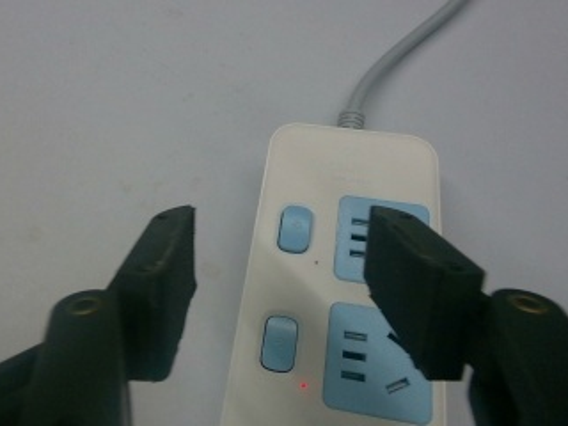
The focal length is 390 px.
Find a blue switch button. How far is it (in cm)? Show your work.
Position in the image: (281, 329)
Opposite edges: (276, 371), (282, 317)
Apparent size = sqrt((282 - 276)^2 + (371 - 317)^2) = 54 px
Physical size: about 1.8 cm
Distance = focal length * physical size / apparent size = 390 * 1.8 / 54 = 13.0 cm
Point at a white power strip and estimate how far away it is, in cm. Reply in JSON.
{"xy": [323, 371], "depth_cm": 12.7}
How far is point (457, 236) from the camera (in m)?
0.174
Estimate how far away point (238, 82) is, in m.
0.220
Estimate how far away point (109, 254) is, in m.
0.181
